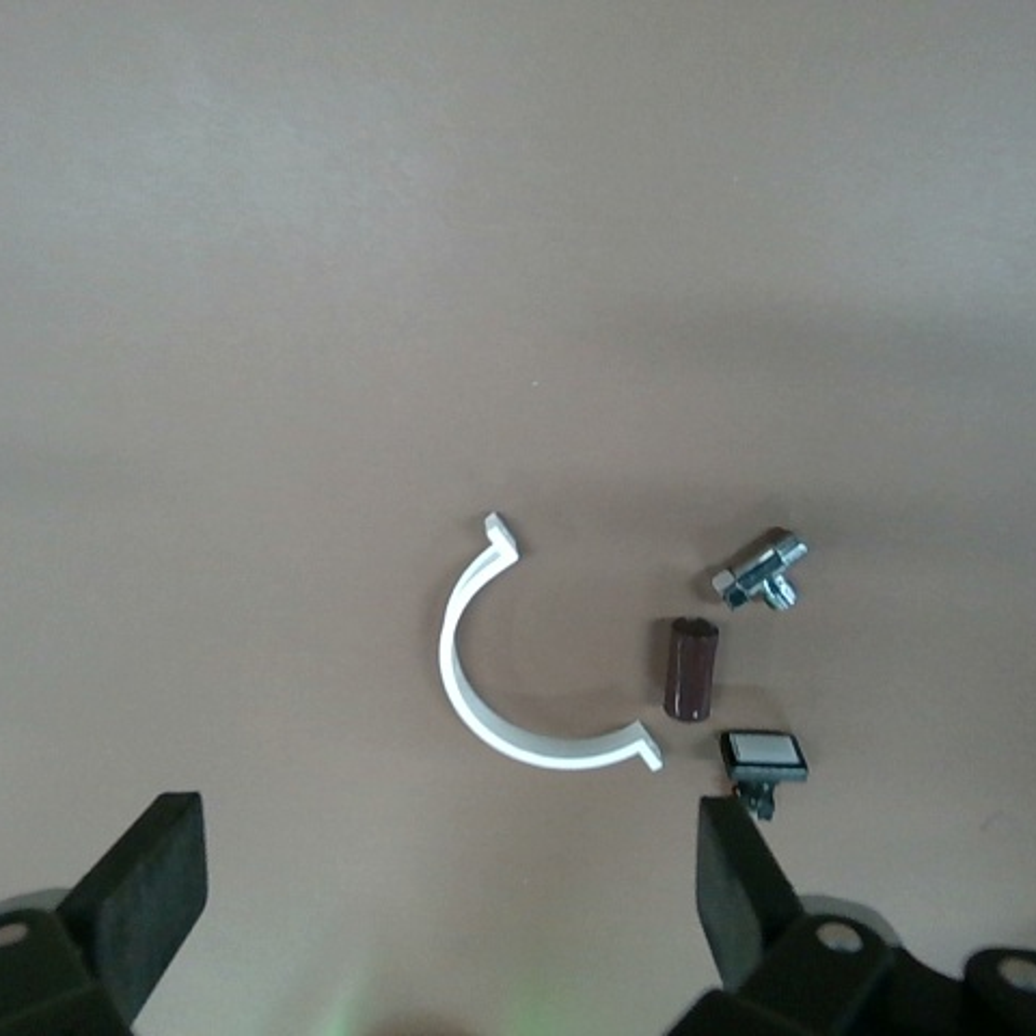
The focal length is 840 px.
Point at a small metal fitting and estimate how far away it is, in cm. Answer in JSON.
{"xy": [752, 573], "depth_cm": 50.7}
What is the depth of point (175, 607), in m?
0.55
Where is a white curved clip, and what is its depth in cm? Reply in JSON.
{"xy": [555, 754], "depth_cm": 55.1}
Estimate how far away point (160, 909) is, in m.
0.13
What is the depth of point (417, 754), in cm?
57.6
